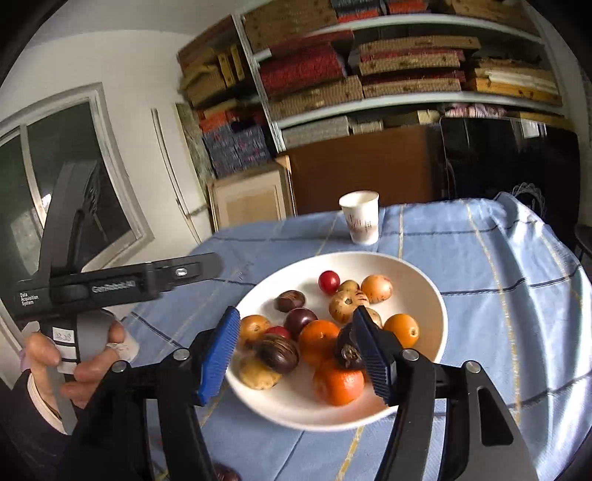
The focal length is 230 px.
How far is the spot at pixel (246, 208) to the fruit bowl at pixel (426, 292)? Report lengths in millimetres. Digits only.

1326

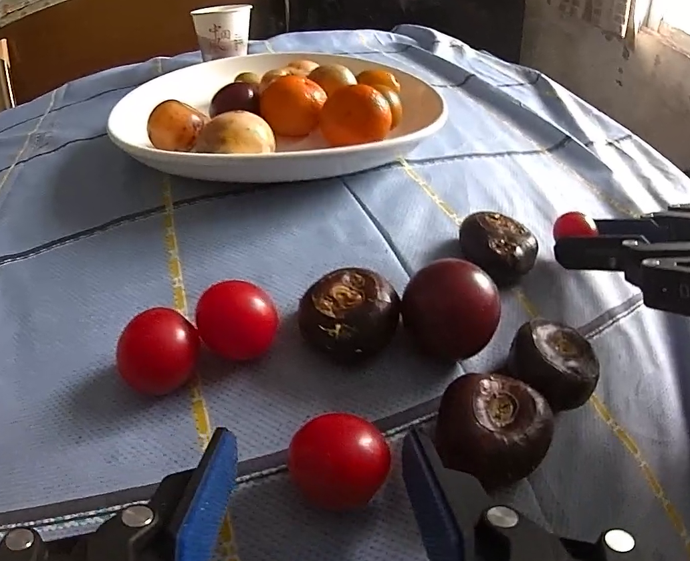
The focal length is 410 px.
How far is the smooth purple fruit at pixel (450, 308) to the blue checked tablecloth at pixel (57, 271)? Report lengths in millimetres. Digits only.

199

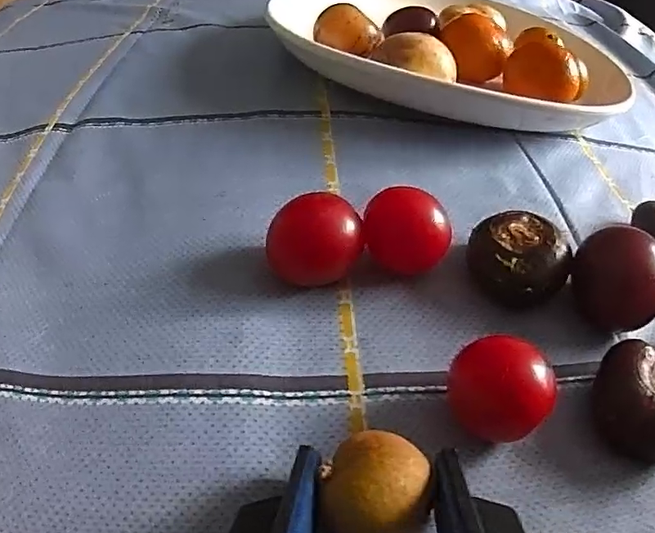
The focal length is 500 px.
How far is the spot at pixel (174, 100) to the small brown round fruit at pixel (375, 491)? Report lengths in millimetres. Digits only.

245

